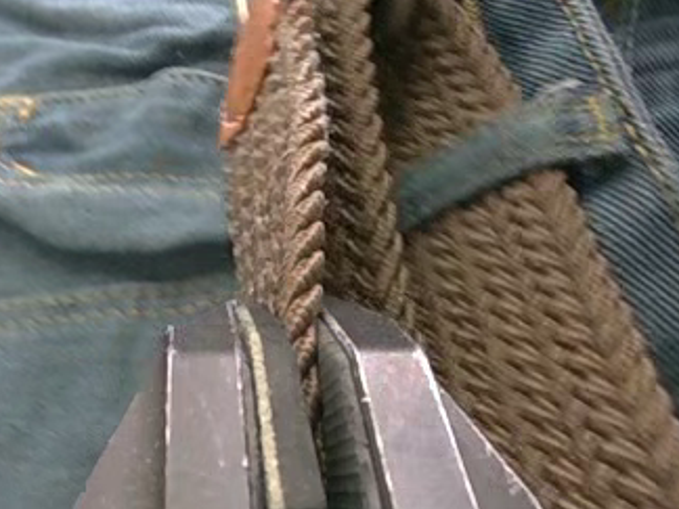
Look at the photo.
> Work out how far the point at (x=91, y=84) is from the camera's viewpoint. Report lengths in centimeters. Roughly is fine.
Roughly 24 centimeters.
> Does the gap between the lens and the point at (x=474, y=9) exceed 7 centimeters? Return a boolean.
True
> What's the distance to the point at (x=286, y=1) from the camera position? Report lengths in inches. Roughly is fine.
Roughly 5 inches.
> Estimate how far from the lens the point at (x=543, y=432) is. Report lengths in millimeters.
Roughly 108 millimeters.
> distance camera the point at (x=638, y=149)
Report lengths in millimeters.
Roughly 149 millimeters.
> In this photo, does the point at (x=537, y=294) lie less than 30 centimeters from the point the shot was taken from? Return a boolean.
True
